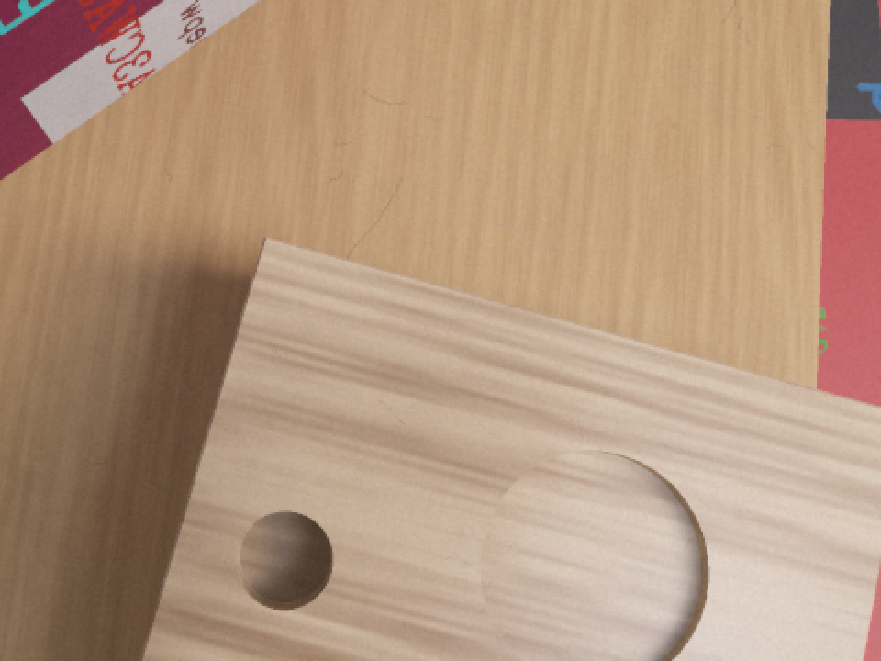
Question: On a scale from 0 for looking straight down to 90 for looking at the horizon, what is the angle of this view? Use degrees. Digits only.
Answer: 12

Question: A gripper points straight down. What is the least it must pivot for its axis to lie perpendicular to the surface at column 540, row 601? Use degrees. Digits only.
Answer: 0

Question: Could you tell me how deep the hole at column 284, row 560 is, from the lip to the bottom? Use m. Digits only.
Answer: 0.012

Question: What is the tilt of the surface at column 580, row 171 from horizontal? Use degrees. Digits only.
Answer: 0

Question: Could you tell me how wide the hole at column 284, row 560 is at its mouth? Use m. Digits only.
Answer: 0.016

